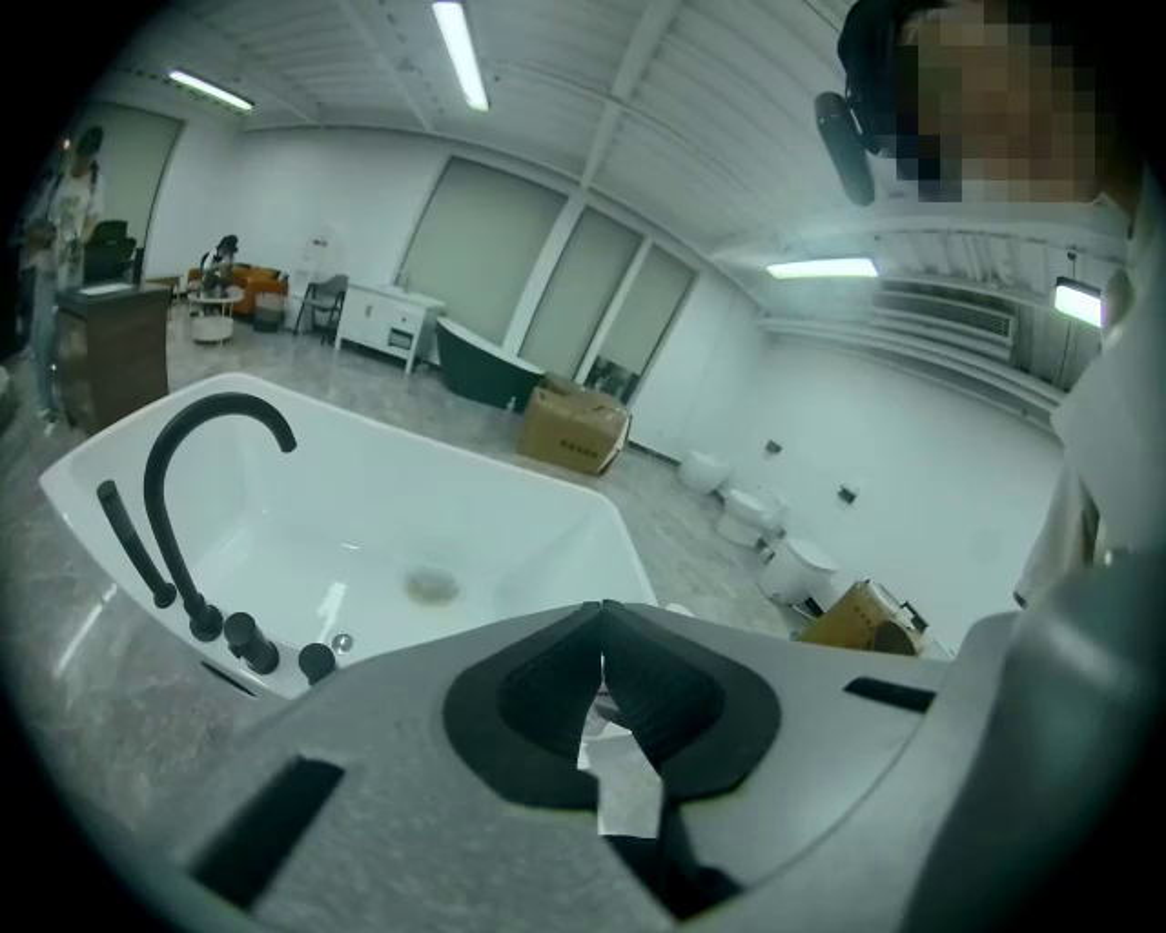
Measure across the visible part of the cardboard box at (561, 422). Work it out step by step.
Physical size ~ 86.5 cm
Endpoints: (527, 411), (624, 443)
Size in pixels = sqrt((624 - 527)**2 + (443 - 411)**2) = 102 px
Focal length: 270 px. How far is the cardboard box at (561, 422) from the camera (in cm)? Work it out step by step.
Distance from the camera = focal length * physical size / size in pixels = 270 * 86.5 / 102 = 229.0 cm
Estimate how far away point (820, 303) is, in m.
2.415
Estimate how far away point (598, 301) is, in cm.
329.2
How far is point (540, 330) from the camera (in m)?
3.372
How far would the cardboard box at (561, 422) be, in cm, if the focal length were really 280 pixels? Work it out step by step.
Distance from the camera = focal length * physical size / size in pixels = 280 * 86.5 / 102 = 237.5 cm
